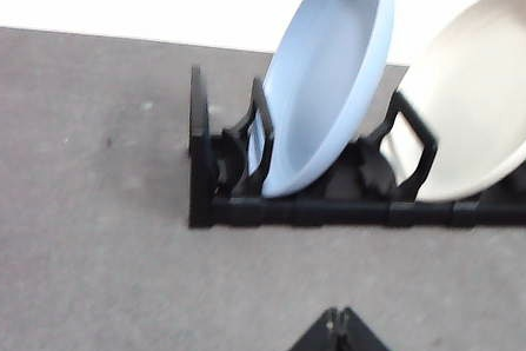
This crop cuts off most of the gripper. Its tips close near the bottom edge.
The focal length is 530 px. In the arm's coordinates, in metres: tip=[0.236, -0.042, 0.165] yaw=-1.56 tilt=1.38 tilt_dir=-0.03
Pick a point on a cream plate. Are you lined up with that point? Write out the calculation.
Cream plate: at (494, 88)
Where the gripper would land if lowered vertically: below the picture
Gap right in the picture ≈ 0.145 m
Gap up in the picture ≈ 0.364 m
Picture right, in the arm's axes = (cos(yaw), sin(yaw)) = (cos(-1.56), sin(-1.56)) = (0.011, -1.000)
Picture up, in the arm's axes = (-sin(yaw), cos(yaw)) = (1.000, 0.011)
Move = gap right · picture right + gap up · picture up = 0.145 · (0.011, -1.000) + 0.364 · (1.000, 0.011) = (0.366, -0.141) m
New position = tip + move = (0.236, -0.042) + (0.366, -0.141) = (0.602, -0.183) m
Length of the move = √(0.366² + (-0.141)²) = 0.392 m
Lined up (within 0.02 m)? 0.392 ≥ 0.02, so no
